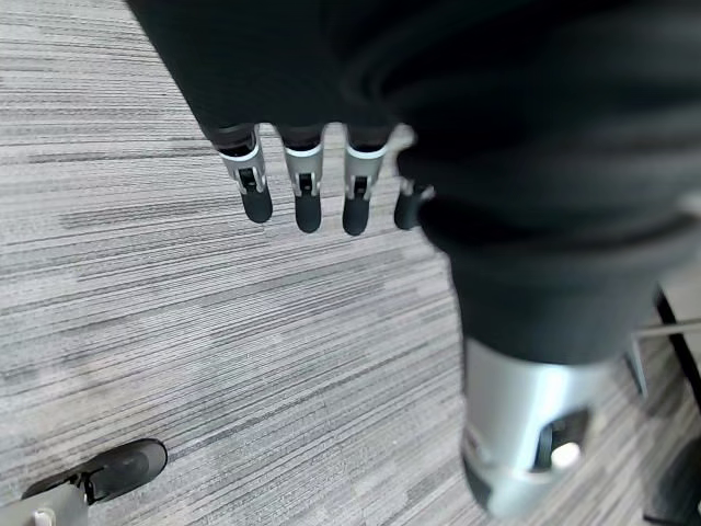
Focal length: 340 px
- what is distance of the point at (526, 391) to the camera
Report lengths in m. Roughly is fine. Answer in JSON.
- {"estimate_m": 0.09}
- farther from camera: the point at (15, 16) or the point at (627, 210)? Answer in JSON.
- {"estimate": "point at (15, 16)"}
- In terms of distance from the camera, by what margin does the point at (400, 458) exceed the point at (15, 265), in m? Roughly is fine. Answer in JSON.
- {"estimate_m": 0.20}
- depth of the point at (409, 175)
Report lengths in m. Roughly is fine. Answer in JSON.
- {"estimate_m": 0.09}
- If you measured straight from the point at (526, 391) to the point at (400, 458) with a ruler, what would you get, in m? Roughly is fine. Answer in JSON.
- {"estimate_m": 0.67}
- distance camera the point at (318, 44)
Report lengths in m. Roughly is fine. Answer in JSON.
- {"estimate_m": 0.08}
